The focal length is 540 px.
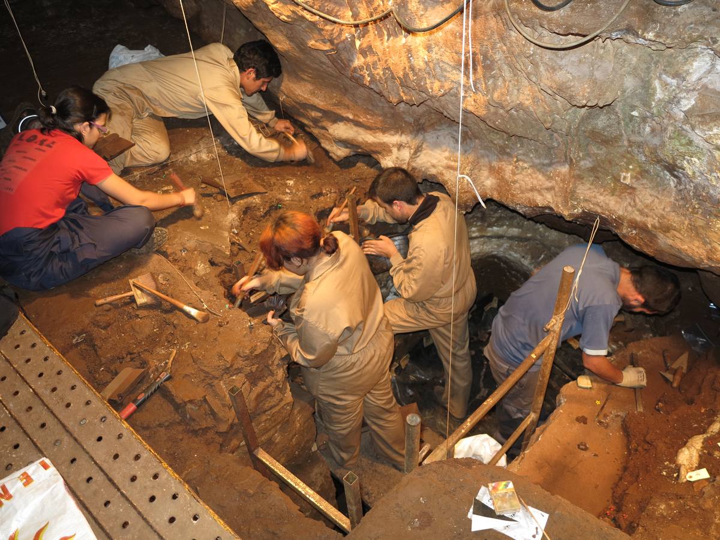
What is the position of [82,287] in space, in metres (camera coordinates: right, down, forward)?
(-1.98, 0.13, 3.88)

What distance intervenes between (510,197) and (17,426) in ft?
12.3

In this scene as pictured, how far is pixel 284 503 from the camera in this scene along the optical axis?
9.60 feet

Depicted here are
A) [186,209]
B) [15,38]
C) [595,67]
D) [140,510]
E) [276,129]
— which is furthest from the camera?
[15,38]

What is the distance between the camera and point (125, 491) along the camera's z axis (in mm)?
1837

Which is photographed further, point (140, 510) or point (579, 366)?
point (579, 366)

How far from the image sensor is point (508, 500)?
2.21 m

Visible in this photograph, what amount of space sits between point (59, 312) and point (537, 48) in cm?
359

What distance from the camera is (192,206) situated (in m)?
4.58

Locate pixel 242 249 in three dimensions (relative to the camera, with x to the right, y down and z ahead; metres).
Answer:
(-0.97, -0.17, 4.49)

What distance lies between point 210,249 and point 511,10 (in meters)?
2.71

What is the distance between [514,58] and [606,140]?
846 mm

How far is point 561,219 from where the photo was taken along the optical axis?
5.25m

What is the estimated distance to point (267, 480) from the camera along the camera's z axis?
3084mm

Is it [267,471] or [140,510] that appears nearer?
[140,510]

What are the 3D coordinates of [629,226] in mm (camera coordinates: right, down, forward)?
(1934, -312, 3898)

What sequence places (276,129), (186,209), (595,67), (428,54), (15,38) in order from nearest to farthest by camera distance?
1. (595,67)
2. (428,54)
3. (186,209)
4. (276,129)
5. (15,38)

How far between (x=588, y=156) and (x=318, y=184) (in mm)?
2375

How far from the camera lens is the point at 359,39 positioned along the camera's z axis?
4141 millimetres

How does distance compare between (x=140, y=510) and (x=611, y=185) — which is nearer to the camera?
(x=140, y=510)

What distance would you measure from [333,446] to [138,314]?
1856 mm

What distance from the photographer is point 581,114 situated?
3660mm

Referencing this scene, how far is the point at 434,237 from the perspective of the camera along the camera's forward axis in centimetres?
404
